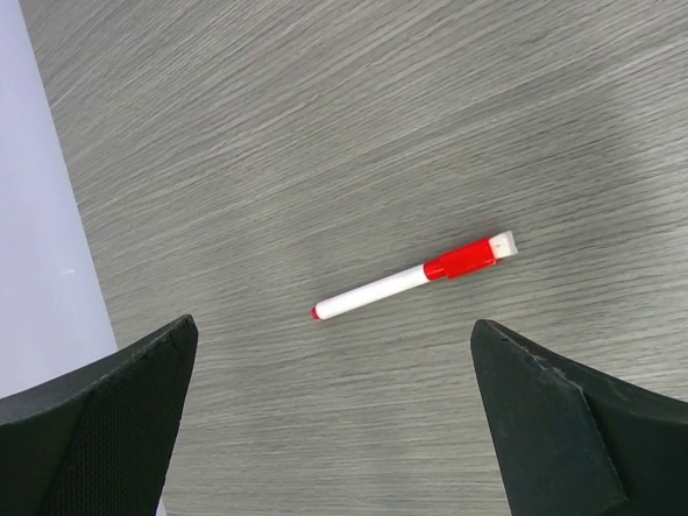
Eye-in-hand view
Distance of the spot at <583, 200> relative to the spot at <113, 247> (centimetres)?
about 31.5 cm

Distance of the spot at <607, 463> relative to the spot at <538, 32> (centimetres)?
about 16.9 cm

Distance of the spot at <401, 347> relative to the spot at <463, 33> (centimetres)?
about 14.9 cm

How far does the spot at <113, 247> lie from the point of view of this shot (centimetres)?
about 34.4 cm

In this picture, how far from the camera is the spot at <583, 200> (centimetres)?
about 18.2 cm

